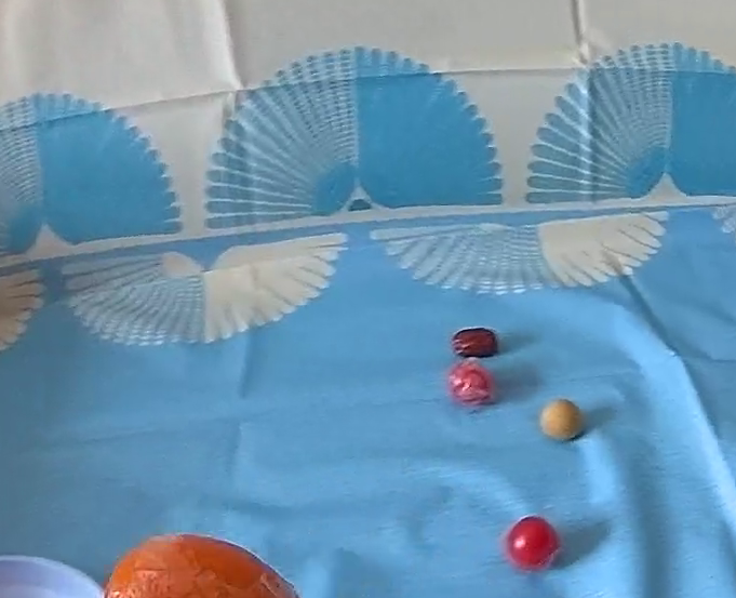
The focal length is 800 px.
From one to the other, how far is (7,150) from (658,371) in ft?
1.968

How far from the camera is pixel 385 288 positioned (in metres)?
0.681

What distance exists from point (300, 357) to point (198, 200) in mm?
217

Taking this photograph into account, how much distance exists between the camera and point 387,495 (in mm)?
478

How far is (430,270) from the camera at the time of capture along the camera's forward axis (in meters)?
0.693

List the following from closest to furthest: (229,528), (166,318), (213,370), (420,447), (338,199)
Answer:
1. (229,528)
2. (420,447)
3. (213,370)
4. (166,318)
5. (338,199)

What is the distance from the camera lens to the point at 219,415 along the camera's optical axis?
1.864ft

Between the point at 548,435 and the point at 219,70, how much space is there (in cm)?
43.1

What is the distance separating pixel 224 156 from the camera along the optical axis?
2.403ft

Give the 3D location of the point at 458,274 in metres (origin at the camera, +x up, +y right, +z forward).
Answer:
(0.022, 0.077, 0.686)

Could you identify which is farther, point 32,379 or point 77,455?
point 32,379

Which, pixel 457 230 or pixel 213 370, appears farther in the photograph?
pixel 457 230

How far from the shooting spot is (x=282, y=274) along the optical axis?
0.716 metres

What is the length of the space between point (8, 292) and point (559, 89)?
0.563 meters

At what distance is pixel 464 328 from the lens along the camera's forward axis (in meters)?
0.619

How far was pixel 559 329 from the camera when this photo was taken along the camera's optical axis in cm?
60.0

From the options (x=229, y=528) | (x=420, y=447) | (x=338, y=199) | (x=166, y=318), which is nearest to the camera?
(x=229, y=528)

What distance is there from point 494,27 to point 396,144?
14.3 centimetres

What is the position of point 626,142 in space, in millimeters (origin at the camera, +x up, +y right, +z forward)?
(153, 246, 732)

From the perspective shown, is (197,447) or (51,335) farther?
(51,335)

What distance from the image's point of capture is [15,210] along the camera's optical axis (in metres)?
0.731

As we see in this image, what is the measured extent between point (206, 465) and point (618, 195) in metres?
0.467

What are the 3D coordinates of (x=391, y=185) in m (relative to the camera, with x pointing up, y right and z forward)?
(0.105, 0.024, 0.746)
